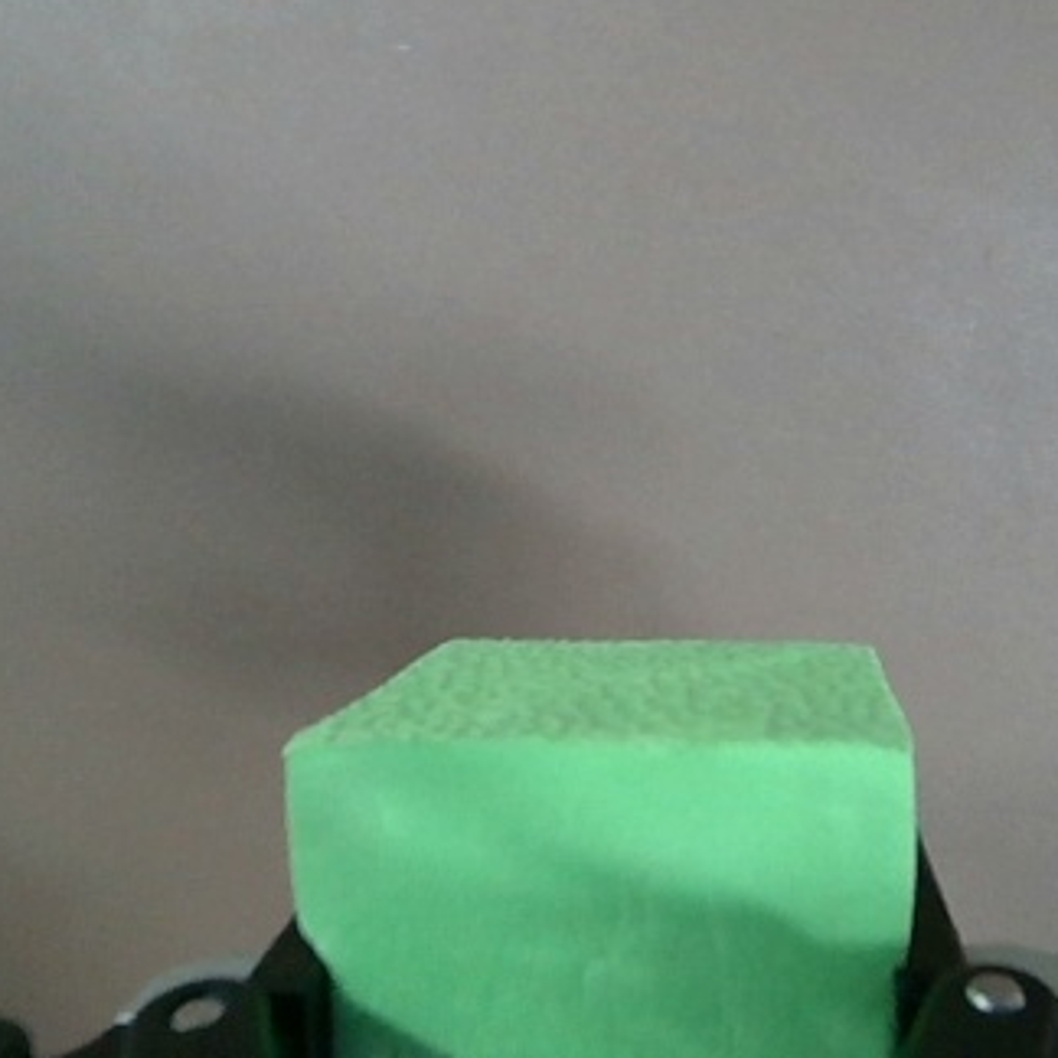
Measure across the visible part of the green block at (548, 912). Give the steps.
Physical span ~ 5.6 cm
Edges: (298, 912), (909, 912)
Span in the image = 909 - 298 = 611 px
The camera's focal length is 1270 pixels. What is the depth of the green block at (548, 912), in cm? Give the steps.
Depth = focal length * physical span / span in the image = 1270 * 5.6 / 611 = 11.6 cm
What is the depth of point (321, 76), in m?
0.321
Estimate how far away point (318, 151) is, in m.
0.322
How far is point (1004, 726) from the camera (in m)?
0.319
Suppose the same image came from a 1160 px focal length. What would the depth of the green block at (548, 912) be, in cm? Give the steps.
Depth = focal length * physical span / span in the image = 1160 * 5.6 / 611 = 10.6 cm
